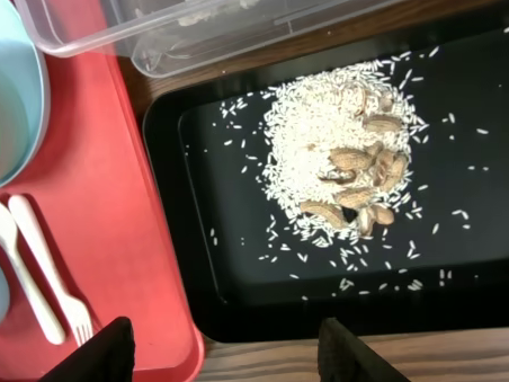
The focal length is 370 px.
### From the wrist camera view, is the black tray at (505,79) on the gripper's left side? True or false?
false

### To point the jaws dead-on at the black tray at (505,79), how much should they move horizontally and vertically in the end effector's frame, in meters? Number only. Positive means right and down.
(0.172, -0.046)

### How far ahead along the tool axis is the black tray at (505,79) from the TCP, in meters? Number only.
0.164

